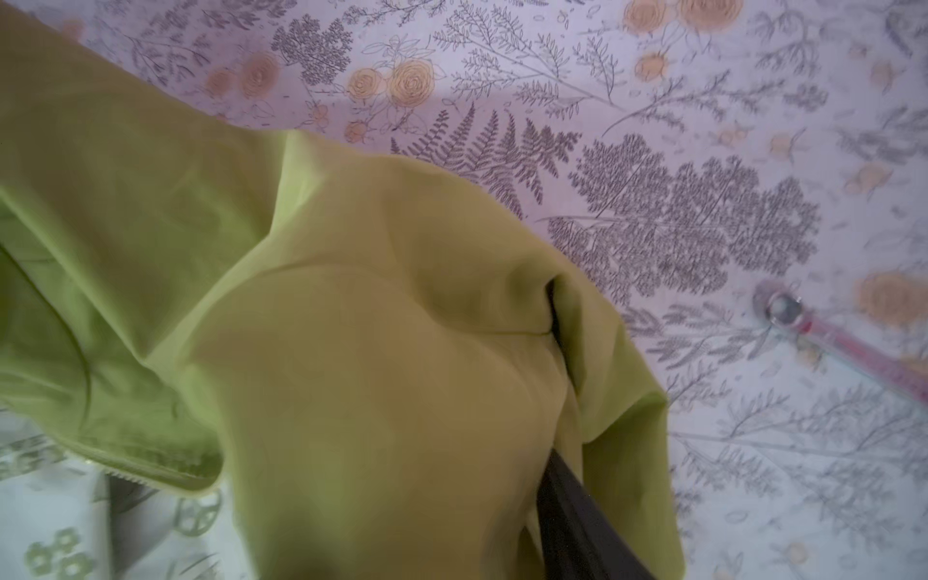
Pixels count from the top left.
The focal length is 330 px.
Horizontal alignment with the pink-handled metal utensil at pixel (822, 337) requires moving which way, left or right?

Right.

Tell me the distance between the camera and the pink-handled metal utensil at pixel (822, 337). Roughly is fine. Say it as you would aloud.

Eighteen centimetres.

